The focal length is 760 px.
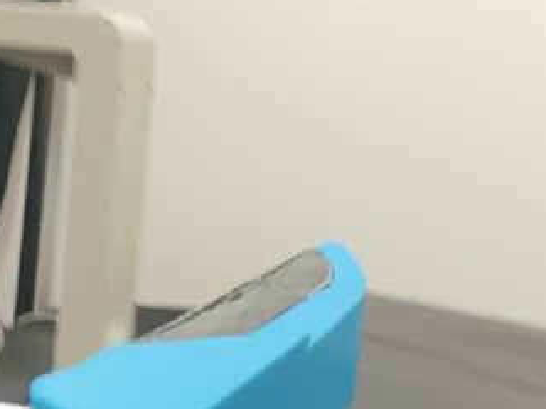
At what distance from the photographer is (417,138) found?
36.40 inches

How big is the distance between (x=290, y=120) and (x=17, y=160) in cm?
42.3

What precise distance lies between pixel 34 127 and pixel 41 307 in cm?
27.2

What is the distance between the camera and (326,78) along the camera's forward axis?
95.4 cm

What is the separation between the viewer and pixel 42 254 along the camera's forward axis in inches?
44.06

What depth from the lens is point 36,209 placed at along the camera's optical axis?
3.591 feet

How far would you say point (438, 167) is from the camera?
919 millimetres

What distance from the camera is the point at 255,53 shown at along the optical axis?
3.209 ft

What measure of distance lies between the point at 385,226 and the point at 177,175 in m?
0.290

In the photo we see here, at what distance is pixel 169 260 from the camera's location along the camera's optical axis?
1.055m

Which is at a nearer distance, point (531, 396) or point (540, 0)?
point (531, 396)

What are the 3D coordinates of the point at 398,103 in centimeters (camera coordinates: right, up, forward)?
(15.3, 12.3, 92.9)

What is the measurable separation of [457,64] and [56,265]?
64.6 cm

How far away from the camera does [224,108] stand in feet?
3.277

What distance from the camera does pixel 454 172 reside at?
91.4 centimetres

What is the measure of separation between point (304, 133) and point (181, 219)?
21.3cm

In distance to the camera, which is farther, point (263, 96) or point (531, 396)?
point (263, 96)

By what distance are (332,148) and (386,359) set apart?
0.398 m

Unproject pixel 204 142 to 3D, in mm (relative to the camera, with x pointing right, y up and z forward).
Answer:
(-92, 84, 1014)

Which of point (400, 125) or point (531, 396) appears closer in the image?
point (531, 396)

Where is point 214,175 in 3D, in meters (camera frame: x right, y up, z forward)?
(-0.078, 0.038, 1.015)
